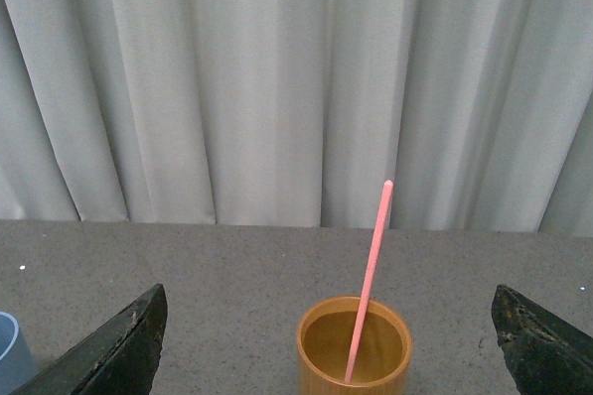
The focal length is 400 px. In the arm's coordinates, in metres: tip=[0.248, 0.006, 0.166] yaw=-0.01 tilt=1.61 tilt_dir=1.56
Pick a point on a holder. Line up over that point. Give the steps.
Holder: at (354, 385)
Spot straight below the gripper: below the image
Error right in the image ~ 0.029 m
Error up in the image ~ 0.094 m
Image right, in the arm's axes = (cos(yaw), sin(yaw)) = (cos(-0.01), sin(-0.01)) = (1.000, -0.010)
Image up, in the arm's axes = (-sin(yaw), cos(yaw)) = (0.010, 1.000)
Move = error right * image right + error up * image up = 0.029 * (1.000, -0.010) + 0.094 * (0.010, 1.000) = (0.030, 0.094) m
Target = tip + move = (0.248, 0.006) + (0.030, 0.094) = (0.278, 0.100) m
Length of the move = sqrt(0.030**2 + 0.094**2) = 0.099 m
Lined up before the move (within 0.02 m)? 0.099 >= 0.02, so no
